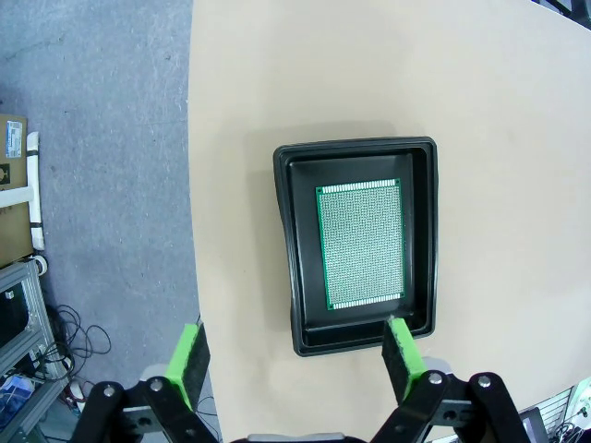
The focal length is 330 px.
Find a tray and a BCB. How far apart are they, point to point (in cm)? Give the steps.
Tray: pixel (293, 259), depth: about 27.4 cm
BCB: pixel (360, 244), depth: about 30.5 cm
Gap across the image: about 6.3 cm
Depth gap = 30.5 - 27.4 = 3.1 cm
Distance = sqrt(gap across the image^2 + depth gap^2) = sqrt(6.3^2 + 3.1^2) = 7.0 cm
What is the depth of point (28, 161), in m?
1.008
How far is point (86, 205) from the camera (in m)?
1.108
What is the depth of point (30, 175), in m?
1.019
